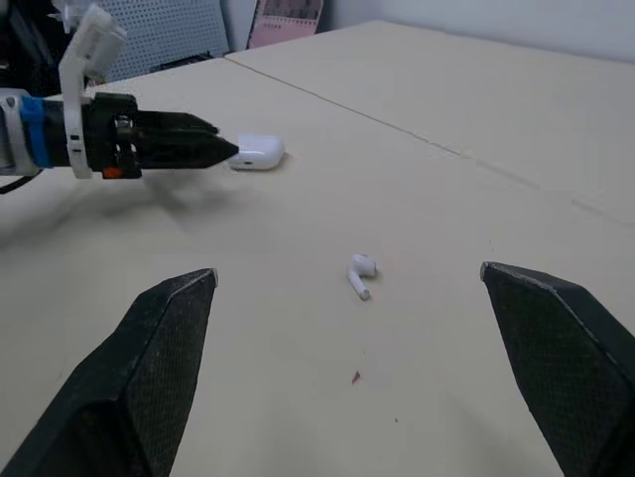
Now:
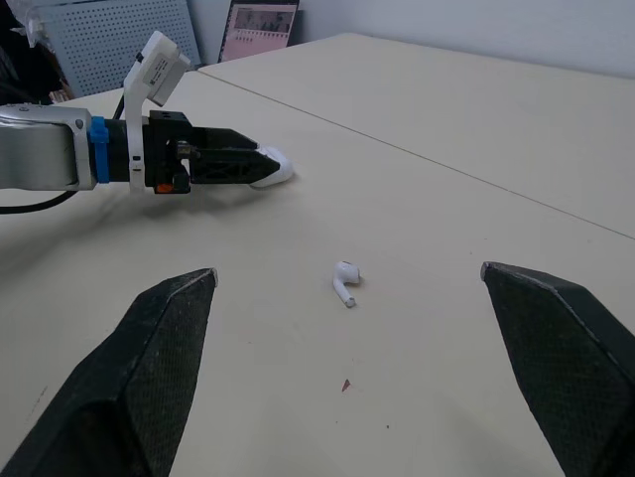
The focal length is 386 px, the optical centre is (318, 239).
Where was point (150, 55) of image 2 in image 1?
moved
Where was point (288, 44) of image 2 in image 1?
[316, 31]
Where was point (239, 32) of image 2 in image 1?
[267, 19]
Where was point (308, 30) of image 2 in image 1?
[336, 17]
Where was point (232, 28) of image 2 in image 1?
[261, 15]
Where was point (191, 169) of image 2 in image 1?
moved
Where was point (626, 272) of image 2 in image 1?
out of view
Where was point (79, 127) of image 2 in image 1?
moved
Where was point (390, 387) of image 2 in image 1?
[400, 384]
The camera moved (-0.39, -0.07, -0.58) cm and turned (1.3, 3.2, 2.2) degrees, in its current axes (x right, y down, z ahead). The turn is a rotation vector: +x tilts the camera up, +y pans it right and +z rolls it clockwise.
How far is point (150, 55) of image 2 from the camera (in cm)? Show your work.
Same point in image 1: it moved, so can't triangulate
Estimated depth ≈ 26.3 cm
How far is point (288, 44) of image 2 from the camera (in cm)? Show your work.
Same point in image 1: (316, 31)
Lens distortion: small
With the camera's turn undone = (316, 31) rotated by (-1.3, -3.2, -2.2) degrees = (287, 42)
Shift in y = 42 − 44 = -2 px, too small to triangulate
Estimated depth ≈ 107.4 cm
